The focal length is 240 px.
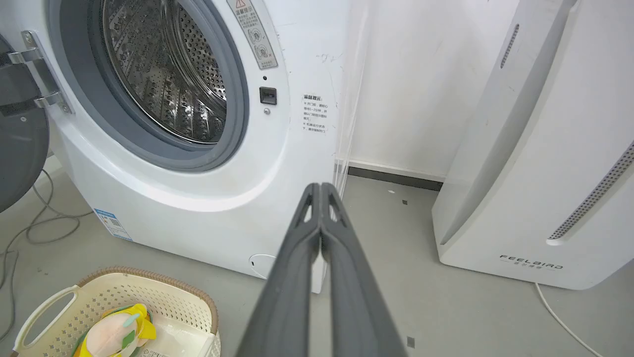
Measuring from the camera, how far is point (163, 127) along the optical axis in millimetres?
526

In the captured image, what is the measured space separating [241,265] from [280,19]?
525mm

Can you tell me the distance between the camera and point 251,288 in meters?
0.607

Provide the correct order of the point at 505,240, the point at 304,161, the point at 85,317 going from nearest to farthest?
the point at 304,161 < the point at 85,317 < the point at 505,240

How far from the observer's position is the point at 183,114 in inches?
26.74

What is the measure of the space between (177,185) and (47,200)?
0.723 metres

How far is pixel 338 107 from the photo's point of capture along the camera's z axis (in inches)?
11.43

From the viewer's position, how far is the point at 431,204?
0.861 metres

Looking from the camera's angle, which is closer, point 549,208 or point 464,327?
point 549,208

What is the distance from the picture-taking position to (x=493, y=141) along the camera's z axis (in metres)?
0.478

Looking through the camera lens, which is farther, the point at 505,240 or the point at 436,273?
the point at 436,273

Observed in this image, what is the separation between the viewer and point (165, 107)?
0.654m

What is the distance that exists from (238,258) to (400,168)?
2.084 ft

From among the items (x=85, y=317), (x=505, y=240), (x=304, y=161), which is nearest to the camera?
(x=304, y=161)

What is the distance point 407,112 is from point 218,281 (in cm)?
73.7

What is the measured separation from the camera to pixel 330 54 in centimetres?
25.8

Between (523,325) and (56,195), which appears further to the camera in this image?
(56,195)

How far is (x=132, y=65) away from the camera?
0.578m

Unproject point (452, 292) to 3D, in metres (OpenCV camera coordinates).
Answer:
(0.351, 0.300, 0.619)

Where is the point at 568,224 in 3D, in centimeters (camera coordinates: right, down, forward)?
(53.0, 10.2, 49.1)

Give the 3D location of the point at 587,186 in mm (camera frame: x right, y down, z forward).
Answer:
(495, 18, 423)

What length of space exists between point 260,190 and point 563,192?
56.2cm

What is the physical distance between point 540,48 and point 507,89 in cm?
9.3
